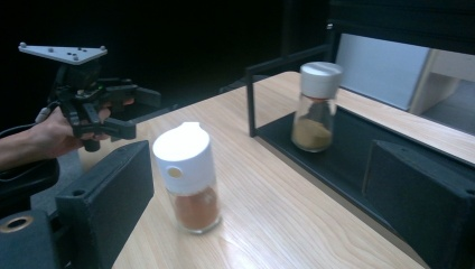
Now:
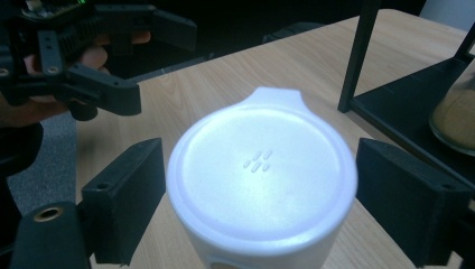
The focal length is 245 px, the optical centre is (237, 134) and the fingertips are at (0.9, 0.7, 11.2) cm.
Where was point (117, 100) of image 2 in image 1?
[125, 132]
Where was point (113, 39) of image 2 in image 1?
[113, 103]
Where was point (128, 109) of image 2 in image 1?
[130, 135]
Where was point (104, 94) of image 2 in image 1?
[120, 129]
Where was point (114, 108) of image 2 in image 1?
[124, 136]
